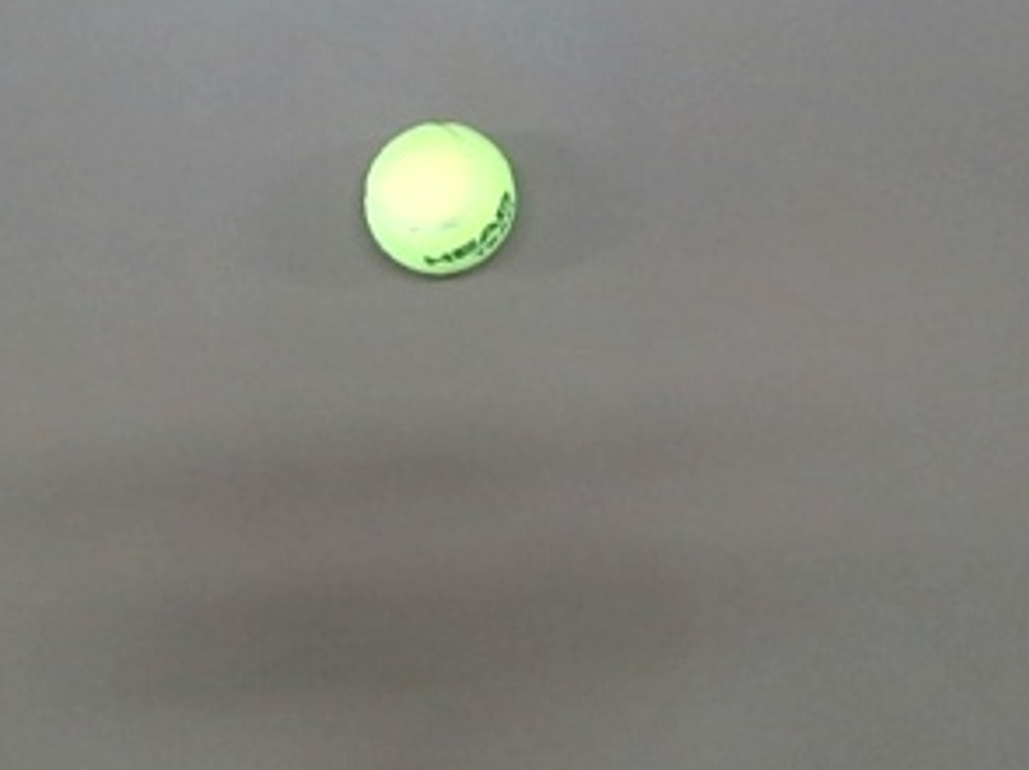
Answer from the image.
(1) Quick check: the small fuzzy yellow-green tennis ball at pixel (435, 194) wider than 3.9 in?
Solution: No.
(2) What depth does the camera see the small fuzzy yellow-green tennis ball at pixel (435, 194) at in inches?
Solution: 22.9 in.
